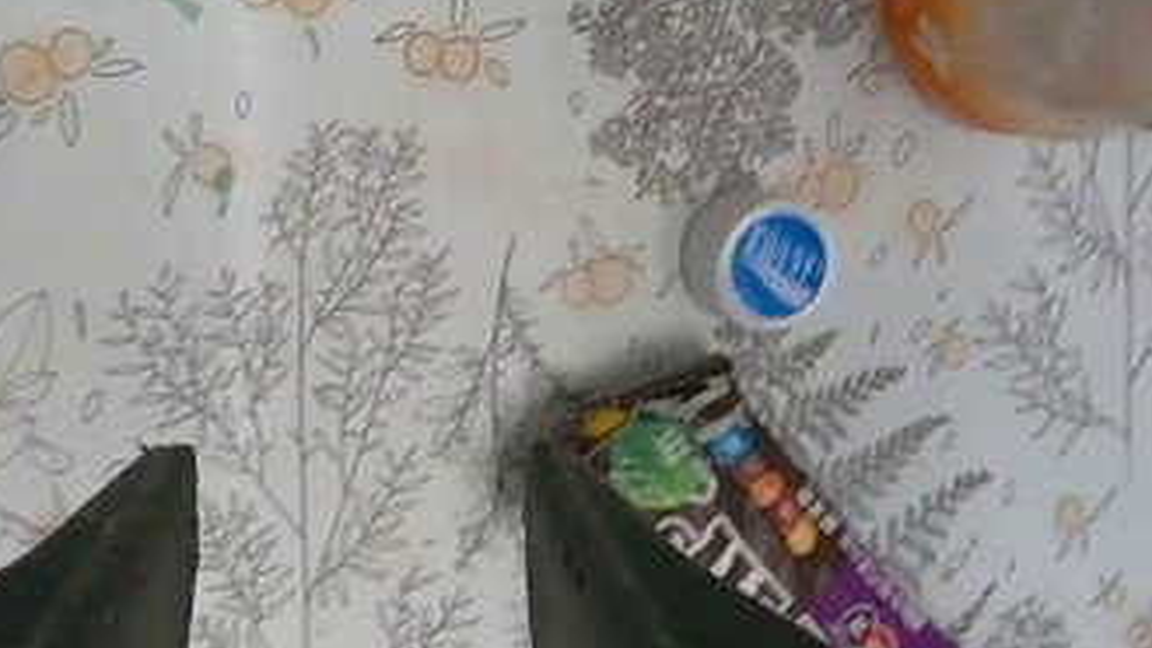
### Is the white cap at pixel <758, 253> over 80 mm wide?
No.

### right or left: to end up in the horizontal centre of the frame, which way does the white cap at pixel <758, 253> move?
Left.

